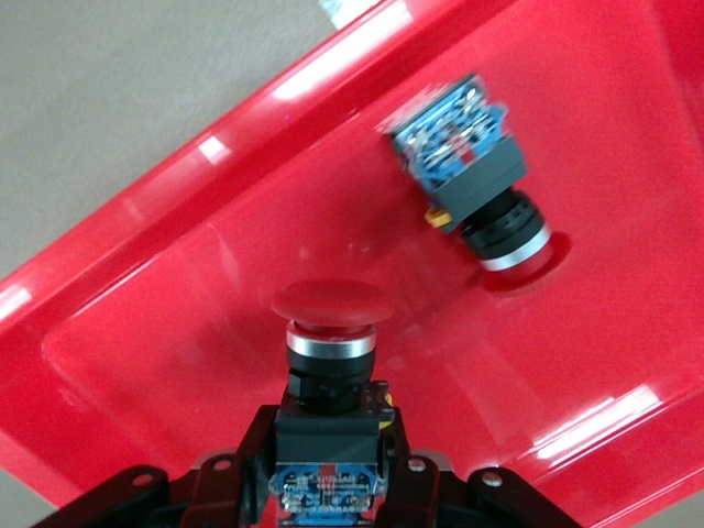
Need the farther of the red-capped button at pixel (328, 363) and the spot at (433, 316) from the camera. Answer in JSON.
=> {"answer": "spot at (433, 316)"}
Estimate the camera's range to the spot at (380, 19). In centimeters, please. Answer in JSON.
=> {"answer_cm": 13.1}
Tell me the distance from the viewpoint to the spot at (312, 256). In centimeters, please. Answer in JSON.
=> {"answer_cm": 18.0}
